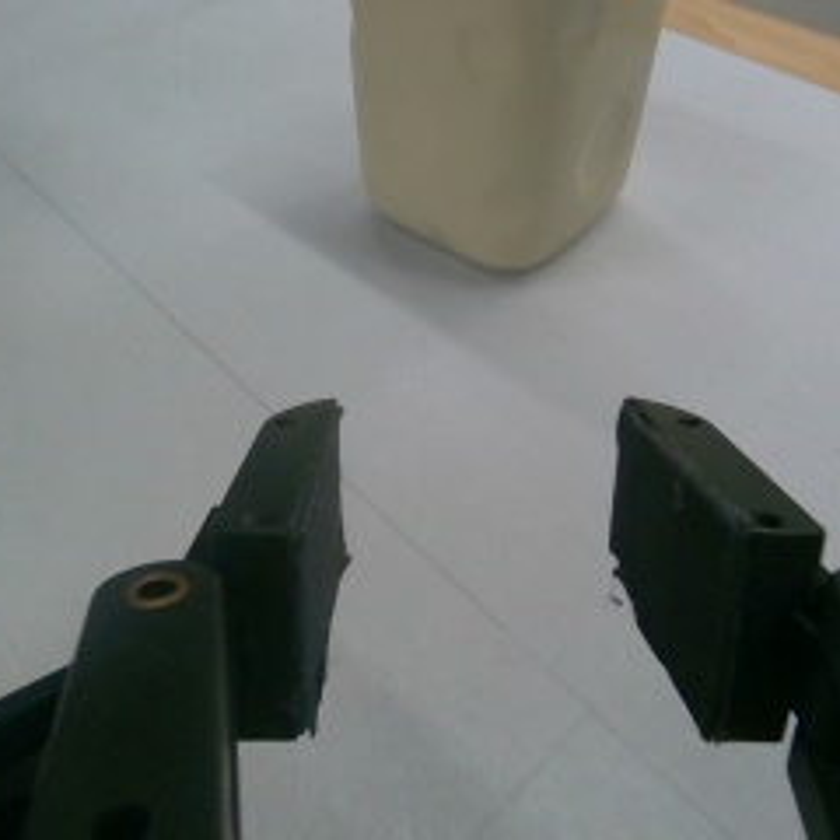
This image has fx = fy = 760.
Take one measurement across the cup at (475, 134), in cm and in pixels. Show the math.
Physical size ≈ 9.3 cm
Edges: (358, 134), (635, 134)
Size in pixels = 635 - 358 = 277 px
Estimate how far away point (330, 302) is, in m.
0.265
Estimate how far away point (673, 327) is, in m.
0.252
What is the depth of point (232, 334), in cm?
25.6
